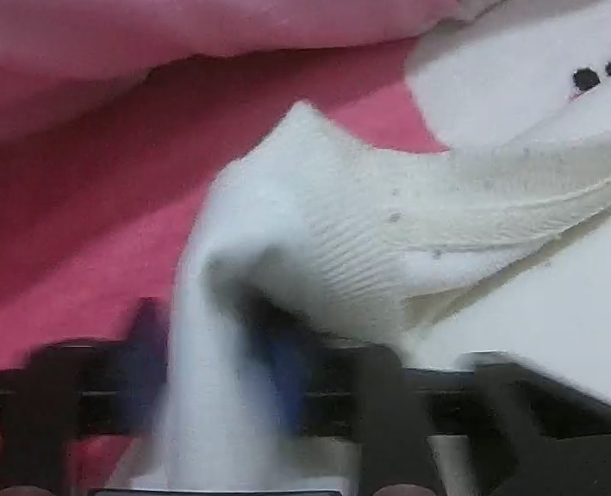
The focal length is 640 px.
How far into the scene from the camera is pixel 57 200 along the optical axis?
19.8 centimetres

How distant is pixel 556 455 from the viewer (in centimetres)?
7.5

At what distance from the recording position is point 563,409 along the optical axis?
0.090 metres

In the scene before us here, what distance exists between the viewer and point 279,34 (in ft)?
0.644

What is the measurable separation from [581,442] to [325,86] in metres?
0.164

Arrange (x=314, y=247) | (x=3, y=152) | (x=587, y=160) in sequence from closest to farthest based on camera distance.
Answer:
(x=314, y=247) < (x=587, y=160) < (x=3, y=152)

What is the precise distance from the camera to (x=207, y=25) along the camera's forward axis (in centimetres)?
17.9

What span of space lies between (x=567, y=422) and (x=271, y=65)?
172 mm

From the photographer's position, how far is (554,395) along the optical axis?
3.65 inches

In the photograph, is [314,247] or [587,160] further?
[587,160]

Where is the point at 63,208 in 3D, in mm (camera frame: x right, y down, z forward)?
(-77, -12, 196)

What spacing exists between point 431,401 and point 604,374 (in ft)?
0.228

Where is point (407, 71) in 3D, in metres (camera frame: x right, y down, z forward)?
(0.036, -0.060, 0.217)

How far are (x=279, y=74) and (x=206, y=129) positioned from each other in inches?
1.36

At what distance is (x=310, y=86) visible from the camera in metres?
0.217

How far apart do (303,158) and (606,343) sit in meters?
0.088

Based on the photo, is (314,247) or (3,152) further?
(3,152)

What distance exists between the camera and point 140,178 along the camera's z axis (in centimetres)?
20.0

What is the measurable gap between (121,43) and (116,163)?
4.7cm

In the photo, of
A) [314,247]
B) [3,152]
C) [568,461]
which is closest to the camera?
[568,461]

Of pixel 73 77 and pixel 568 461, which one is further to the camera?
pixel 73 77

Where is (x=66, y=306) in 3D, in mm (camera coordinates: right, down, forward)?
(-67, 18, 175)

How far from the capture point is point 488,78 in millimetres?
211
